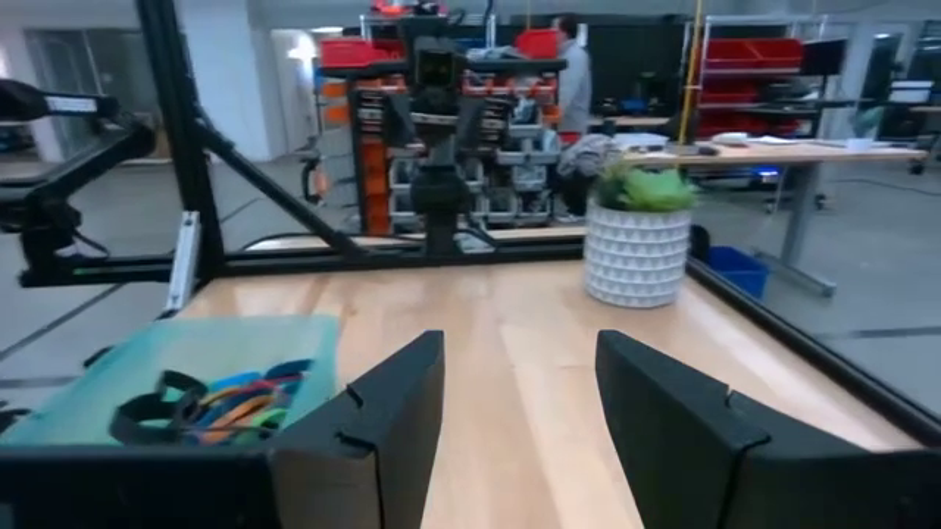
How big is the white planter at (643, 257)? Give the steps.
Real span ≈ 12.5 cm
Edges: (584, 253), (685, 261)
Apparent span = sqrt((685 - 584)^2 + (261 - 253)^2) = 101 px
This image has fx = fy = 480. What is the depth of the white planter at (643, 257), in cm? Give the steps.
Depth = focal length * real span / apparent span = 480 * 12.5 / 101 = 59.4 cm
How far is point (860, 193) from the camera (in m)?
4.420
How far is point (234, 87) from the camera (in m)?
4.877
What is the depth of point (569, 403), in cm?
43.2
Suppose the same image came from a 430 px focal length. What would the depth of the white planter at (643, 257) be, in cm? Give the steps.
Depth = focal length * real span / apparent span = 430 * 12.5 / 101 = 53.2 cm
